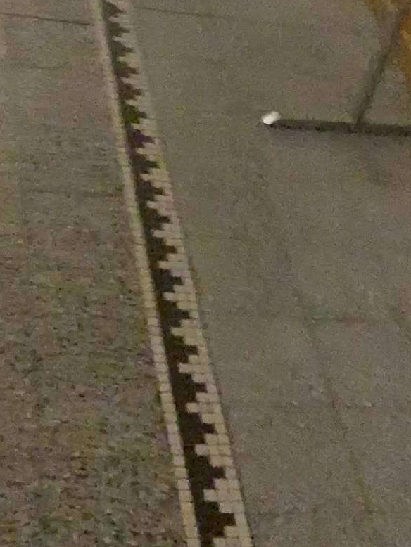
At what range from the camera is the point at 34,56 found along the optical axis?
242cm

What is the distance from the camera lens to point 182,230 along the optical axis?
2123mm

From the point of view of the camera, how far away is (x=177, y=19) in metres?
2.67

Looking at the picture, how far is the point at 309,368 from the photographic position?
1.94 metres

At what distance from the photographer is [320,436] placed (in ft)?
6.03

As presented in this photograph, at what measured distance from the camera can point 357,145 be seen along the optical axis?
247 centimetres

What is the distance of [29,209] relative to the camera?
81.1 inches

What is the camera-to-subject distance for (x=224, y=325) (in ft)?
6.46
